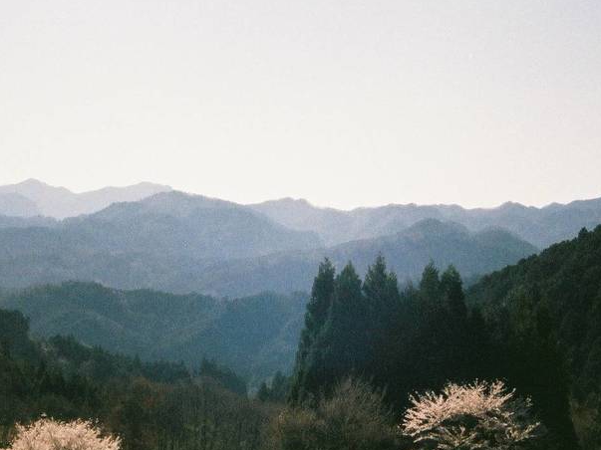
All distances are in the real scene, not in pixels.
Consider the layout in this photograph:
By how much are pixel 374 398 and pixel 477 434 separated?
22.8ft

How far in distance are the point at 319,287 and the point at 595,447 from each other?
79.7 ft

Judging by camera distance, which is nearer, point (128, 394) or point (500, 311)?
point (500, 311)

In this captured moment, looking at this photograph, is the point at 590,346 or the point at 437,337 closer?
the point at 437,337

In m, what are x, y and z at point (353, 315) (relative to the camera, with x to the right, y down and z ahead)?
(3.87, 6.67, 48.48)

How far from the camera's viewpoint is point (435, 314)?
45880mm

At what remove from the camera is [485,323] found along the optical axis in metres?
47.2

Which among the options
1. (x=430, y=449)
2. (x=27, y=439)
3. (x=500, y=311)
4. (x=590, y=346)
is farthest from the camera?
(x=590, y=346)

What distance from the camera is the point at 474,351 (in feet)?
147

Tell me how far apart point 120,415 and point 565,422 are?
130ft

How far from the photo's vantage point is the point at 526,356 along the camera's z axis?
42.3 m

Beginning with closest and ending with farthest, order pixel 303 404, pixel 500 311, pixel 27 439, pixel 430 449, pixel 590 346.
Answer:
pixel 27 439, pixel 430 449, pixel 303 404, pixel 500 311, pixel 590 346

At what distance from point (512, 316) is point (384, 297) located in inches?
364

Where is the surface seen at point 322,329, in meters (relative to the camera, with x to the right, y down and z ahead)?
(1.65, 7.92, 49.81)

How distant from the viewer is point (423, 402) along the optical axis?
37.0 meters

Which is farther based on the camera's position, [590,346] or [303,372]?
[590,346]

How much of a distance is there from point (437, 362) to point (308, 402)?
30.3 feet

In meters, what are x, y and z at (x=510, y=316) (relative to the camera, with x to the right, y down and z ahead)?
(15.37, 6.72, 48.56)

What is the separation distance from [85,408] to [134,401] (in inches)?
482

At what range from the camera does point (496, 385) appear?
37072 mm

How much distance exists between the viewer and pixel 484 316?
54.8 m

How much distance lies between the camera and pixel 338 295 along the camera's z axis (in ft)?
163

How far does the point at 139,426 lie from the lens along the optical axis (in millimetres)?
61381
